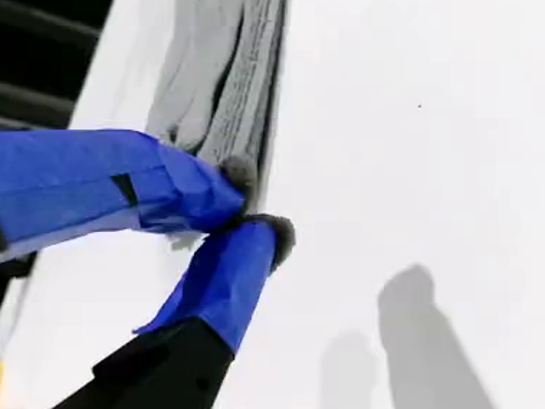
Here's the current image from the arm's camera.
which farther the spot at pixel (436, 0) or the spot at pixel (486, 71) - The spot at pixel (436, 0).
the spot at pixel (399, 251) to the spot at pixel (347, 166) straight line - 0.038 m.
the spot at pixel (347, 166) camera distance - 0.189 m.
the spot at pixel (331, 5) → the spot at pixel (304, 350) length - 0.115 m.
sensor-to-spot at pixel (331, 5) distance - 0.220 m.
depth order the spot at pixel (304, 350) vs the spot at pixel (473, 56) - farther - The spot at pixel (304, 350).
